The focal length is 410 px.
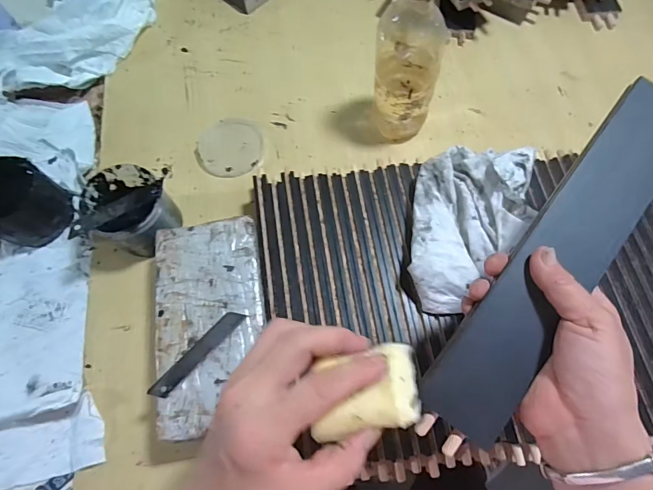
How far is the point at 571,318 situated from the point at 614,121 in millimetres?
160

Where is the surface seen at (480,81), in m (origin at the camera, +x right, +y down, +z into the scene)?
(0.219, -0.232, 0.563)

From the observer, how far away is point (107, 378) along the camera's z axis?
440mm

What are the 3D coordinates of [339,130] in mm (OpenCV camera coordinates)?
(19, -153, 542)

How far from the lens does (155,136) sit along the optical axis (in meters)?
0.547

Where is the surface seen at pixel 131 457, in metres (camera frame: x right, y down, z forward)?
(-0.187, 0.205, 0.413)

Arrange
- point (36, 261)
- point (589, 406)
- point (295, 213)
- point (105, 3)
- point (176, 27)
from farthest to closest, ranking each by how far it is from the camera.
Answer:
point (176, 27)
point (105, 3)
point (36, 261)
point (295, 213)
point (589, 406)

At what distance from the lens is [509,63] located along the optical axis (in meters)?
0.572

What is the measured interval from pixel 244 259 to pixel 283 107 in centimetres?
24.7

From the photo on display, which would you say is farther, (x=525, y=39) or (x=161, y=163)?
(x=525, y=39)

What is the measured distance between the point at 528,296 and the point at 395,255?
16.9 centimetres

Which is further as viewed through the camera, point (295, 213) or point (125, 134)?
point (125, 134)

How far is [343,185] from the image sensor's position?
45.2cm

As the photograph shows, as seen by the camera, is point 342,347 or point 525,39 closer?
point 342,347

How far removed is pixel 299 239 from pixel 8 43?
488mm

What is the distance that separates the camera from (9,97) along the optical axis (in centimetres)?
58.3

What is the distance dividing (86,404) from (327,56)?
51.8 cm

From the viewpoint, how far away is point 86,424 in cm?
42.4

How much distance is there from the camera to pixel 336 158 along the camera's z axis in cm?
51.8

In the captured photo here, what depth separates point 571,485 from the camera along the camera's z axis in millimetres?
231

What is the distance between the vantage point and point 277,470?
210 millimetres

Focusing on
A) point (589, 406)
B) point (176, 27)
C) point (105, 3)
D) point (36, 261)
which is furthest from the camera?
point (176, 27)

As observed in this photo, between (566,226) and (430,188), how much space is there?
15.5cm
